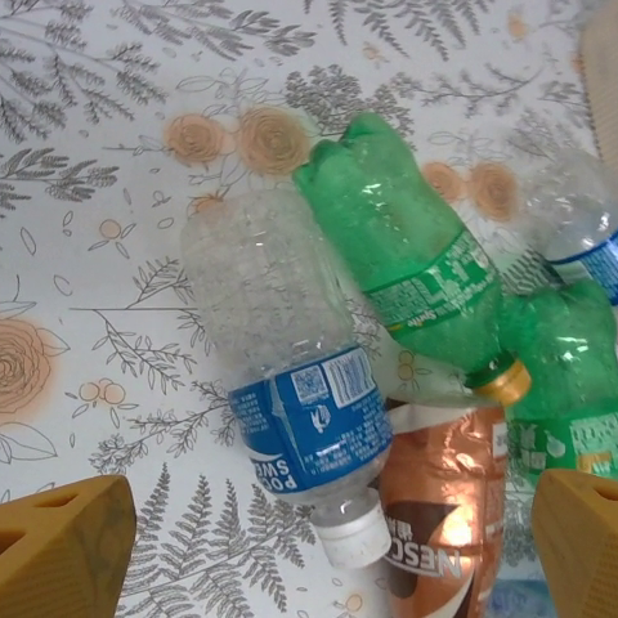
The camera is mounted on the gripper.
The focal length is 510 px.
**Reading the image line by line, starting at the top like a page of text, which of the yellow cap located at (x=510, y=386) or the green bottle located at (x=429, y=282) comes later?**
The yellow cap

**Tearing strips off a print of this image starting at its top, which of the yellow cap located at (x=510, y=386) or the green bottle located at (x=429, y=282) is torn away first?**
The green bottle

